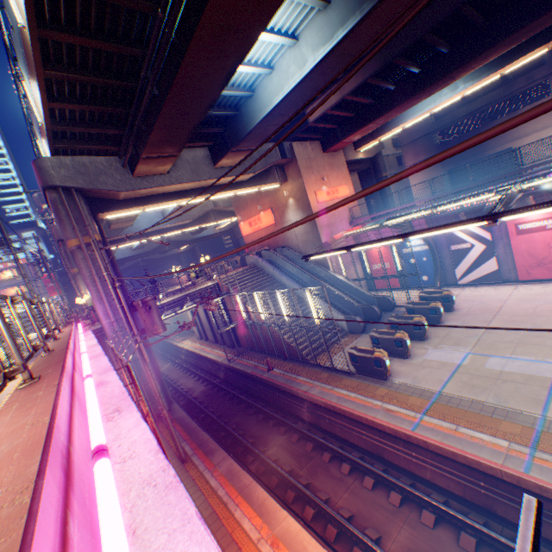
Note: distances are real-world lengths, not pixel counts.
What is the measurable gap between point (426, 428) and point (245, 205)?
26.9 metres

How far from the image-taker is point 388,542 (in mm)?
7746

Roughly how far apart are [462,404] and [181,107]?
15.5 m

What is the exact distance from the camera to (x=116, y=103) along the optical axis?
39.5 ft

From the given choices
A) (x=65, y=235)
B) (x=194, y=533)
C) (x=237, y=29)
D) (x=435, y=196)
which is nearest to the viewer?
(x=194, y=533)

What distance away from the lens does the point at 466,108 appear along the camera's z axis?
1312 inches

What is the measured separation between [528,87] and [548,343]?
32.2 metres

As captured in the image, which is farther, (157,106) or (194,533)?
(157,106)

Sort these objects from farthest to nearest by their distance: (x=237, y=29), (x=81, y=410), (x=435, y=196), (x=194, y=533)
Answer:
(x=435, y=196) > (x=237, y=29) > (x=81, y=410) > (x=194, y=533)

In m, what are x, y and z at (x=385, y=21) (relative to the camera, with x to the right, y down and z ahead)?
(3.89, -9.10, 9.85)

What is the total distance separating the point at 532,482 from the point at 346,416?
20.3ft

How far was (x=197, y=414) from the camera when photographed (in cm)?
1777

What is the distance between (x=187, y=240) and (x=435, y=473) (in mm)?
52427

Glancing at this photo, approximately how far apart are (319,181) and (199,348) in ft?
64.5

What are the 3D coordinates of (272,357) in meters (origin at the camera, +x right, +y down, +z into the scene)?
(-0.28, 5.78, 19.56)

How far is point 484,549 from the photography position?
695 centimetres

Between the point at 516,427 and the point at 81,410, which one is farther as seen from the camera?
the point at 516,427

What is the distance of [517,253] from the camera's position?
57.7 feet

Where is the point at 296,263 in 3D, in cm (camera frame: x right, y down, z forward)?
(199, -123, 2705)

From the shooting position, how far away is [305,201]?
24.2m

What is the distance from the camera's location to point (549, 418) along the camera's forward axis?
8.42 meters

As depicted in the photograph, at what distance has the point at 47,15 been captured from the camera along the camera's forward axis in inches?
304
